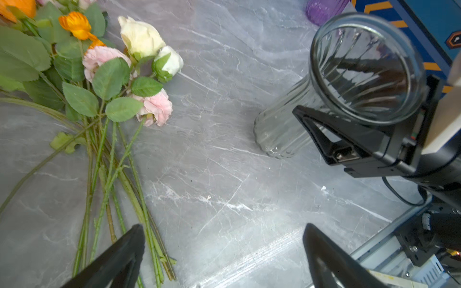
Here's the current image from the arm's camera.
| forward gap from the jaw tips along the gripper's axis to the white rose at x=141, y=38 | 265 millimeters |
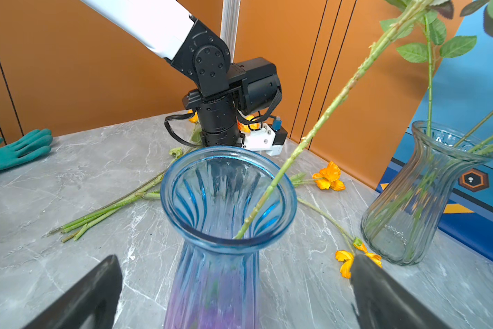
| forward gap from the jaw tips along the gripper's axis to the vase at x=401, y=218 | 228 millimeters |
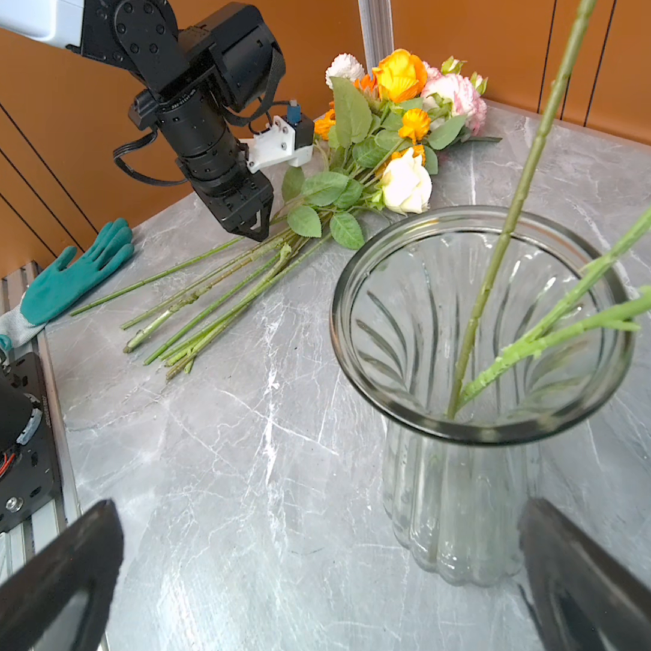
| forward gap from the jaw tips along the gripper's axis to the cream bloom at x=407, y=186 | 413 millimeters |
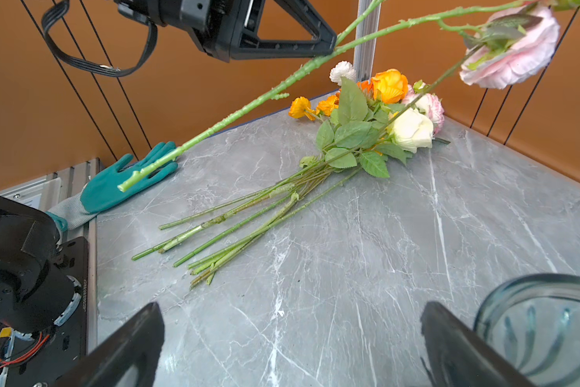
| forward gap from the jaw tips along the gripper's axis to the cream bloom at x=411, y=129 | 350 millimeters |
